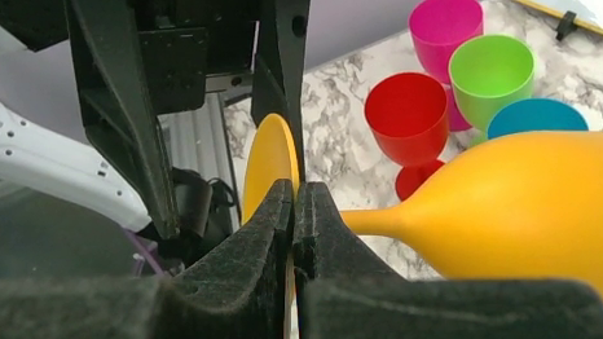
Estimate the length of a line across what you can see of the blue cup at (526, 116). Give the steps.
Physical size: about 7.6 cm
Opposite edges: (490, 120), (579, 112)
Apparent size = sqrt((579 - 490)^2 + (120 - 112)^2) = 89 px
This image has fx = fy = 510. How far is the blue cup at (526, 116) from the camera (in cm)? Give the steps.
Depth = focal length * physical size / apparent size = 510 * 7.6 / 89 = 43.6 cm
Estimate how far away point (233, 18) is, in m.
0.245
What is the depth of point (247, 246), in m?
0.094
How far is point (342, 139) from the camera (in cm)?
71.7
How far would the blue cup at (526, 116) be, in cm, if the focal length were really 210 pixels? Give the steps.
Depth = focal length * physical size / apparent size = 210 * 7.6 / 89 = 17.9 cm
